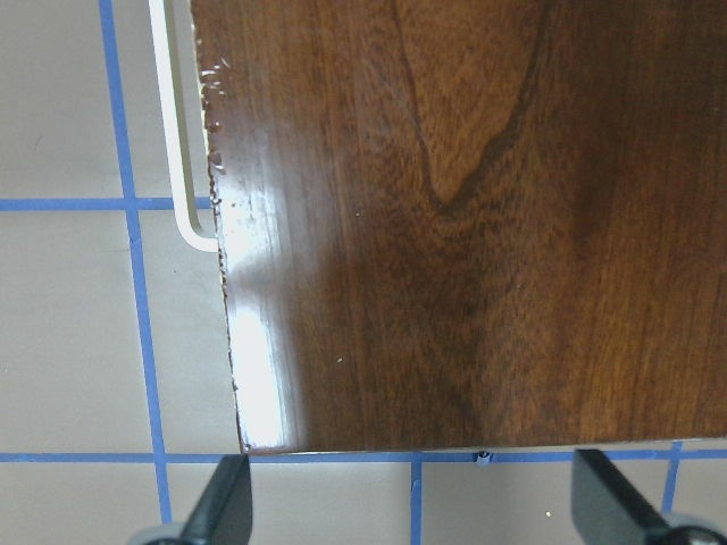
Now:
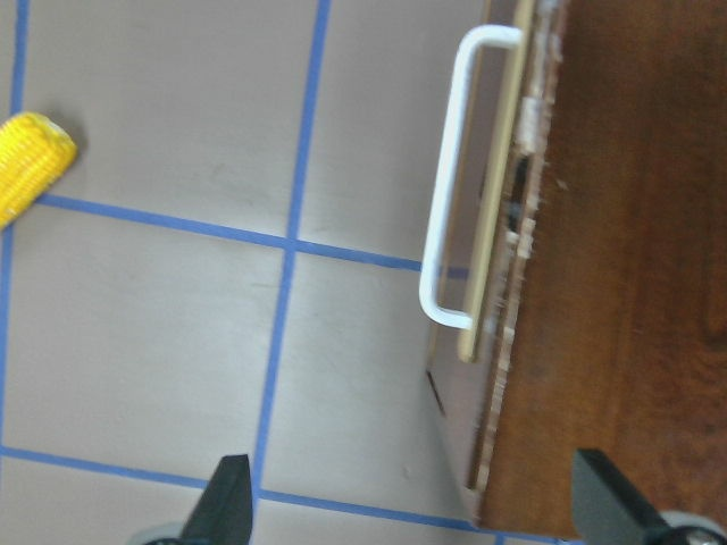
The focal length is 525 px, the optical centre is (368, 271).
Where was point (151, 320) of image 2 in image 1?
[19, 305]
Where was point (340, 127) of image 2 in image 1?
[147, 71]
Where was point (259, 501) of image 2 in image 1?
[168, 465]
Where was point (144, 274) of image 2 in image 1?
out of view
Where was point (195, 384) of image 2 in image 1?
[76, 360]
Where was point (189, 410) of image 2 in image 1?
[77, 387]
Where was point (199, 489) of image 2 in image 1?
[109, 464]
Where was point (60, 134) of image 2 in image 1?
out of view
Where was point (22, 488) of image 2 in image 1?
out of view
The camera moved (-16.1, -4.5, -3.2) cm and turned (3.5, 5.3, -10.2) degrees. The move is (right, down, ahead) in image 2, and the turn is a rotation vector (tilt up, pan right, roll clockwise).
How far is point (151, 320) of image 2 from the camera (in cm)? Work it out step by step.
In image 1: (19, 305)
Lens distortion: small
Corrected for the turn = (19, 305) rotated by (-3.5, -5.3, 10.2) degrees = (-60, 269)
Disparity in x = -60 - 151 = -211 px
Pixels from centre = -60 - 368 = -428 px
Depth = (focal length · move right - pixels from centre · move ahead) / disparity = (525 · (-16.1) - (-428) · (-3.2)) / (-211) = (-8452.5 - 1369.6) / (-211) = -9822.1 / (-211) = 46.6 cm
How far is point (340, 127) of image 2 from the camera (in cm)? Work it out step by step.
In image 1: (147, 71)
Lens distortion: small
Corrected for the turn = (147, 71) rotated by (-3.5, -5.3, 10.2) degrees = (131, 59)
Disparity in x = 131 - 340 = -209 px
Pixels from centre = 131 - 368 = -237 px
Depth = (focal length · move right - pixels from centre · move ahead) / disparity = (525 · (-16.1) - (-237) · (-3.2)) / (-209) = (-8452.5 - 758.4) / (-209) = -9210.9 / (-209) = 44.1 cm
